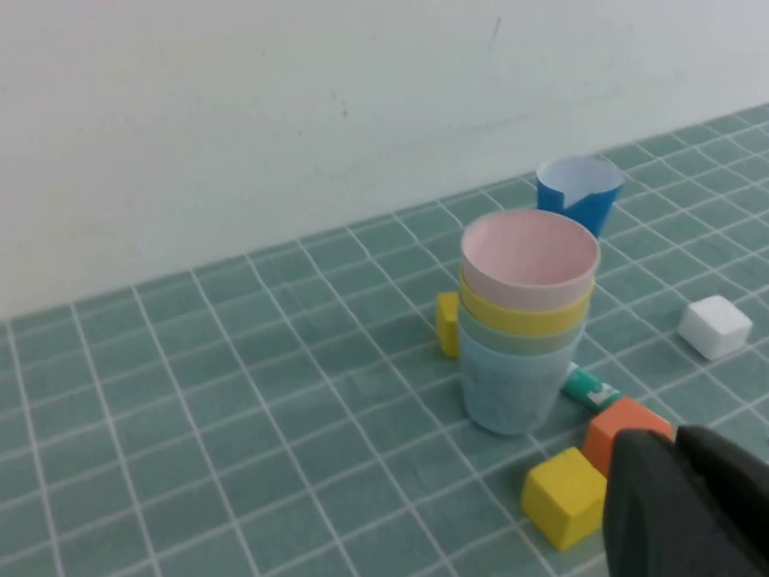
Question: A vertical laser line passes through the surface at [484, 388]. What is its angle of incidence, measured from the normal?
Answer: 81°

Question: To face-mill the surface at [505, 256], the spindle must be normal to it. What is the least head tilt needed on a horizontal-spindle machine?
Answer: 10°

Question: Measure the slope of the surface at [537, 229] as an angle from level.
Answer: 68°

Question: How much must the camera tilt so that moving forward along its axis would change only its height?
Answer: 53°

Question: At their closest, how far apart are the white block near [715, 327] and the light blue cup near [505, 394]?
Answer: 5.4 in

